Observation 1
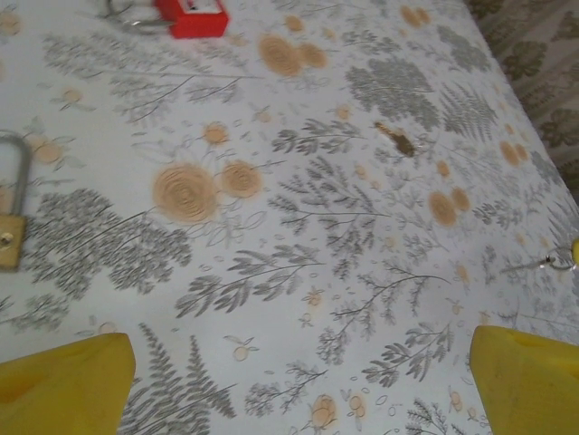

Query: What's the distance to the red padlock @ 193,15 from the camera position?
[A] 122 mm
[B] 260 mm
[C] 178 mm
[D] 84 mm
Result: [B]
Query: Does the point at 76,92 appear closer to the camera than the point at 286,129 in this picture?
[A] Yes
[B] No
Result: [A]
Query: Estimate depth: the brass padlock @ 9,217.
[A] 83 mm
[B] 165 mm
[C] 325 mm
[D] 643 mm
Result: [B]
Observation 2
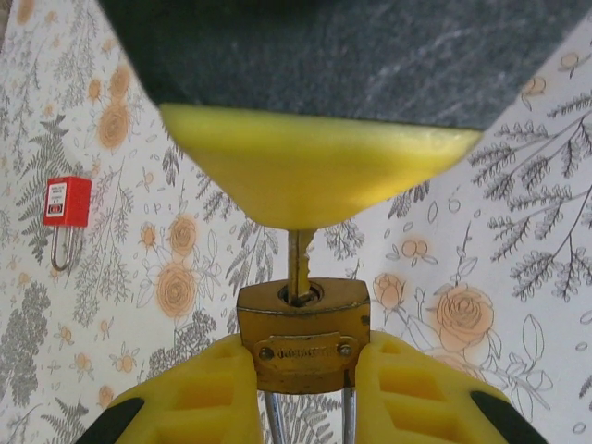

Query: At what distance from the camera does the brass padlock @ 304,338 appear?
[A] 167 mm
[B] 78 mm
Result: [B]
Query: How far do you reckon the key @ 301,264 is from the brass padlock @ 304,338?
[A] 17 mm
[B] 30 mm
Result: [A]
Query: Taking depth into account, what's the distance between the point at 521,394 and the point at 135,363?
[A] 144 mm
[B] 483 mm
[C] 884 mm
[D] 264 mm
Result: [D]
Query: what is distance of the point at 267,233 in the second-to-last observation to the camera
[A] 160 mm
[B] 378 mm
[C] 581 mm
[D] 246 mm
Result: [D]
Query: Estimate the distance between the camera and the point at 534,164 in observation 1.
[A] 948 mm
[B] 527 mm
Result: [B]
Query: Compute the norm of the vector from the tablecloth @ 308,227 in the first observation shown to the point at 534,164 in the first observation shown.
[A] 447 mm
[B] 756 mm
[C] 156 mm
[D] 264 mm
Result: [A]
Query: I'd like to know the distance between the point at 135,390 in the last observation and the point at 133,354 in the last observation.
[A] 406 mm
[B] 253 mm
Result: [B]
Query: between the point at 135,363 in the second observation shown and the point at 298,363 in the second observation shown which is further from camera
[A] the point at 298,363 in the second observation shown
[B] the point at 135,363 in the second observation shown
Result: [B]
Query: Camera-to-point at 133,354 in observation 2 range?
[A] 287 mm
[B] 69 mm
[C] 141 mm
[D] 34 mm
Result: [A]
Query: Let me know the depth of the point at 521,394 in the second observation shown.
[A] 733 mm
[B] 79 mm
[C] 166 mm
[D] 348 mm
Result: [C]
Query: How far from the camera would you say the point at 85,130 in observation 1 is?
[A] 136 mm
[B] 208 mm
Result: [B]
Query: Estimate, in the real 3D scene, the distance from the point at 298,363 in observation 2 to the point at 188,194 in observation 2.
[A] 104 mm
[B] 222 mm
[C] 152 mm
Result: [B]
